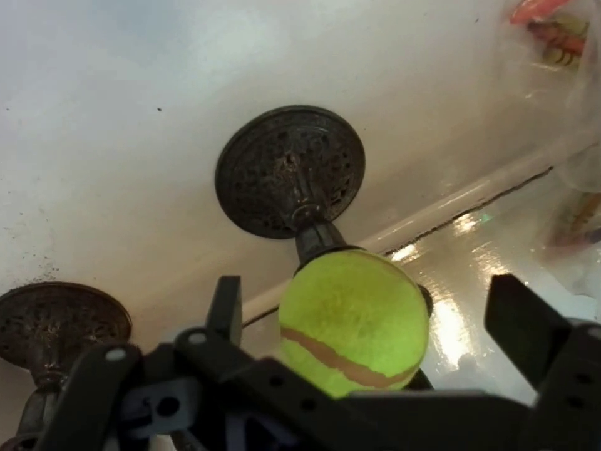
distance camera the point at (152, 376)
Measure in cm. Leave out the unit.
10.7
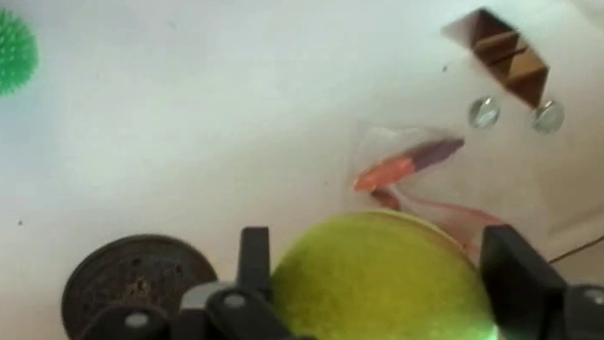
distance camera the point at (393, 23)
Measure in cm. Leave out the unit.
35.0
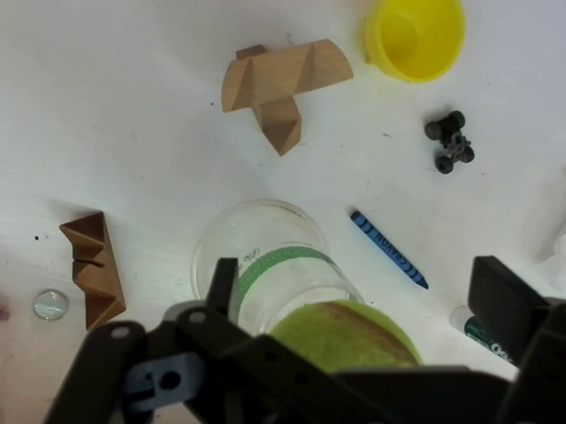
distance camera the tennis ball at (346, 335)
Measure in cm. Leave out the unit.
13.7
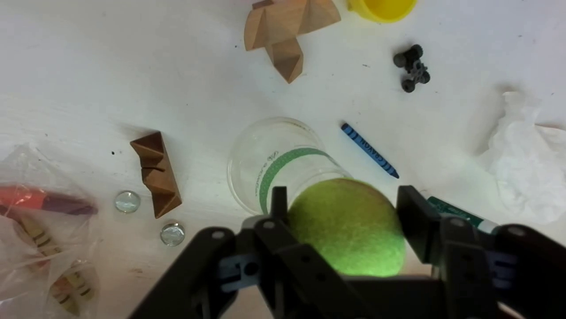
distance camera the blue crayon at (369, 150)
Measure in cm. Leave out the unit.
31.3
